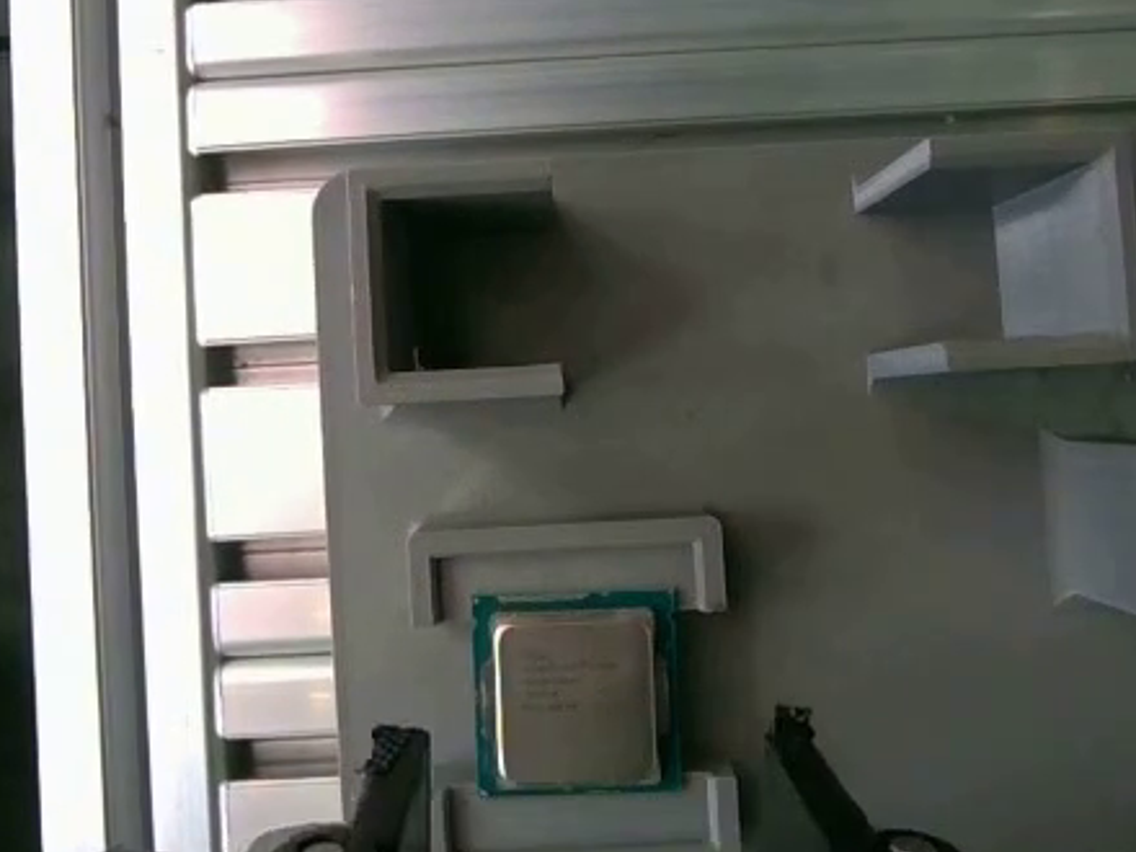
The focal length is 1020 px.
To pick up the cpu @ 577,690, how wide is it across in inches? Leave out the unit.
1.5
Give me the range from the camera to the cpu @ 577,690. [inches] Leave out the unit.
7.3
